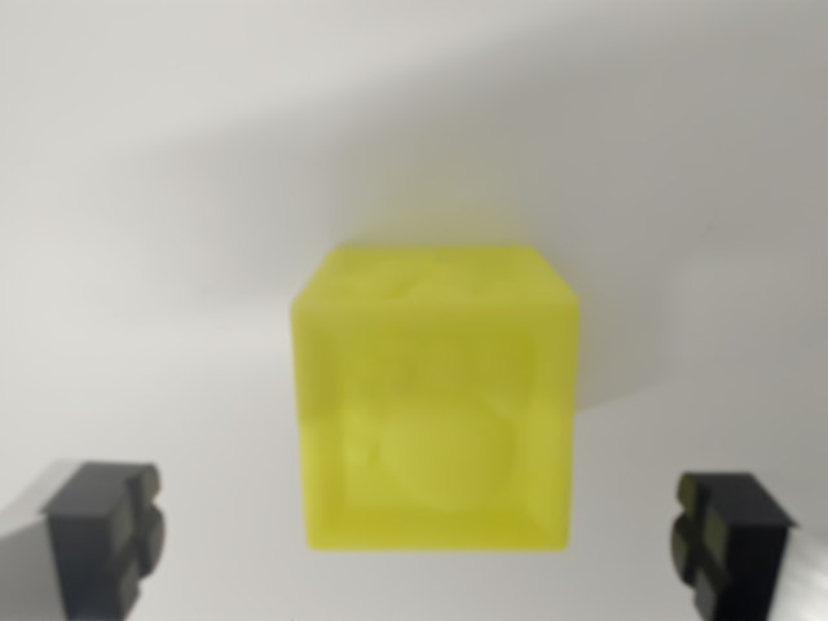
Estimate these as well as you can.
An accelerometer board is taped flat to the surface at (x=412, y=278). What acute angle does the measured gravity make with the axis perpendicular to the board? 88°.
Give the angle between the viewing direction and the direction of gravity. 16°.
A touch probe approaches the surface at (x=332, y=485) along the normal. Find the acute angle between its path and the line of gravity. 10°.
